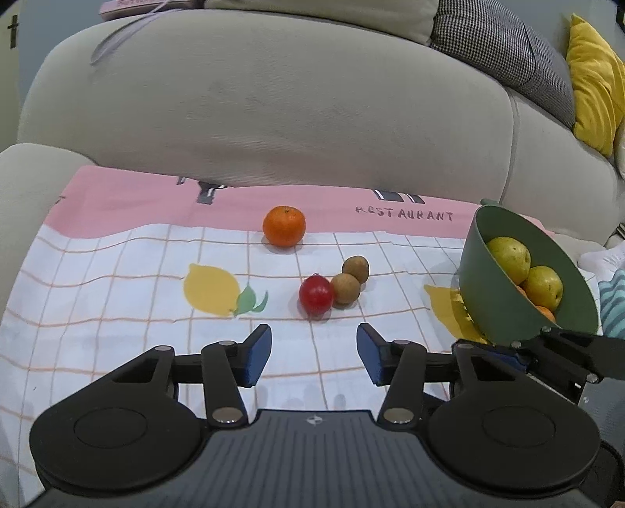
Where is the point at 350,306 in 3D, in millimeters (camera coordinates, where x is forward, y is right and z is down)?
(257, 33, 41)

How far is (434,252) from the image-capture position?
34.3 centimetres

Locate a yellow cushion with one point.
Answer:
(593,78)

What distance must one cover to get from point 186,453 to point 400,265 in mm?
289

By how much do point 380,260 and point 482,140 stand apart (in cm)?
36.1

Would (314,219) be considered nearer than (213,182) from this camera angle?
Yes

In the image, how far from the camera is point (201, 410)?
0.540ft

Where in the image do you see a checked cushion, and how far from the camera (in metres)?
(499, 51), 0.387 metres

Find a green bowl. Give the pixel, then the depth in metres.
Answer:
[504,296], 0.206 metres

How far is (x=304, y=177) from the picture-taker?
0.422 m

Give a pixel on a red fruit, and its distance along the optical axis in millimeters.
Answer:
[316, 294], 233 millimeters

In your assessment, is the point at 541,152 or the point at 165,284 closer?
the point at 165,284

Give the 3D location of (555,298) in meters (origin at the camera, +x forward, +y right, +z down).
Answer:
(0.254, 0.287, 0.046)

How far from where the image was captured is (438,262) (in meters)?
0.329

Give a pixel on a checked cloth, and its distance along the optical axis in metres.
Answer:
[116,312], 0.205 metres

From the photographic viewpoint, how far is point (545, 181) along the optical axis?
0.507 meters

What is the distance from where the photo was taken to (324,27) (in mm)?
347

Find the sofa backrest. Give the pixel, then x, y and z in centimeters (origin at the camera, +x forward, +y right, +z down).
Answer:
(273, 109), at (37.1, -5.7, -21.3)

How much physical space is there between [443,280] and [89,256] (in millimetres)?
399

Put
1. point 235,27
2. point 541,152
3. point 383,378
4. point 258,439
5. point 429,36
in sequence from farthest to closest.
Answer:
1. point 541,152
2. point 429,36
3. point 235,27
4. point 383,378
5. point 258,439

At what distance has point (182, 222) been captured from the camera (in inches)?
11.59

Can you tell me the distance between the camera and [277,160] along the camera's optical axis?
0.404 metres

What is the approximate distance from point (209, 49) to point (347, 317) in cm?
40.2
